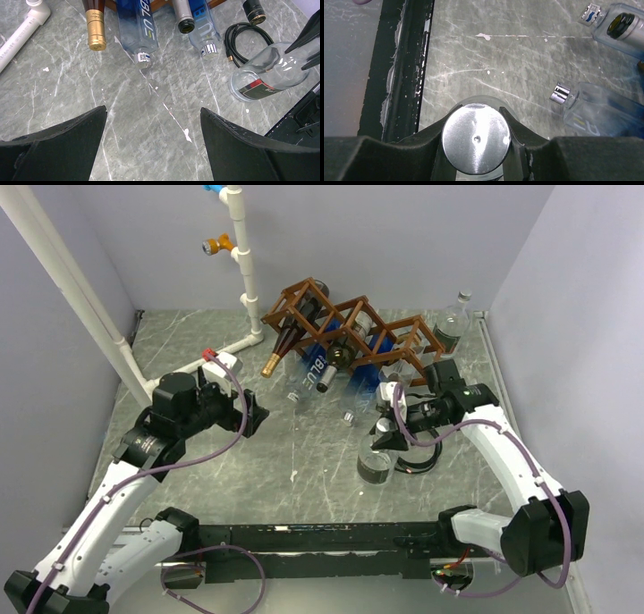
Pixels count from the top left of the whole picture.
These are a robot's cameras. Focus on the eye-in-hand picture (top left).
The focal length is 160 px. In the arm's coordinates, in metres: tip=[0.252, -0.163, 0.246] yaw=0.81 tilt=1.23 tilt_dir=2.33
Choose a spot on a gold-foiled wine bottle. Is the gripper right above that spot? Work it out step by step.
Gold-foiled wine bottle: pixel (96, 32)
Where the gripper would land: (141, 133)
Offset right in the image ≈ -0.088 m
Offset up in the image ≈ 0.144 m
Image right, in the arm's axes = (cos(yaw), sin(yaw)) = (cos(0.81), sin(0.81)) = (0.689, 0.724)
Image up, in the arm's axes = (-sin(yaw), cos(yaw)) = (-0.724, 0.689)
Move = offset right * image right + offset up * image up = -0.088 * (0.689, 0.724) + 0.144 * (-0.724, 0.689) = (-0.165, 0.036) m
Target = tip + move = (0.252, -0.163) + (-0.165, 0.036) = (0.087, -0.127) m
Distance to move = sqrt((-0.165)^2 + 0.036^2) = 0.169 m
Lined up (within 0.02 m)? 0.169 >= 0.02, so no
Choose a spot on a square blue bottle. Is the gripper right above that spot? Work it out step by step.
Square blue bottle: pixel (138, 26)
Where the gripper would land: (141, 133)
Offset right in the image ≈ -0.021 m
Offset up in the image ≈ 0.196 m
Image right, in the arm's axes = (cos(yaw), sin(yaw)) = (cos(0.81), sin(0.81)) = (0.689, 0.724)
Image up, in the arm's axes = (-sin(yaw), cos(yaw)) = (-0.724, 0.689)
Move = offset right * image right + offset up * image up = -0.021 * (0.689, 0.724) + 0.196 * (-0.724, 0.689) = (-0.156, 0.120) m
Target = tip + move = (0.252, -0.163) + (-0.156, 0.120) = (0.096, -0.043) m
Distance to move = sqrt((-0.156)^2 + 0.120^2) = 0.197 m
Lined up (within 0.02 m)? 0.197 >= 0.02, so no
